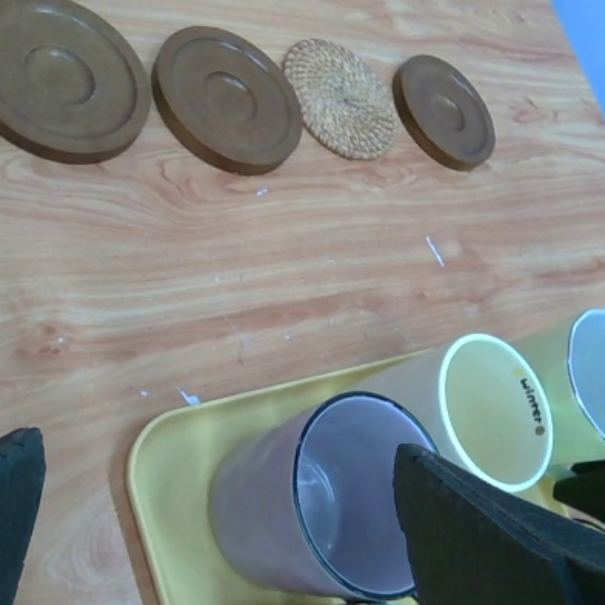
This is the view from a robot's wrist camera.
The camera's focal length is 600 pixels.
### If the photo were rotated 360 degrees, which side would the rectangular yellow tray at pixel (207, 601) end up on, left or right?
Left.

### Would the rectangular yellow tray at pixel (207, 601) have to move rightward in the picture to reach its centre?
Yes.

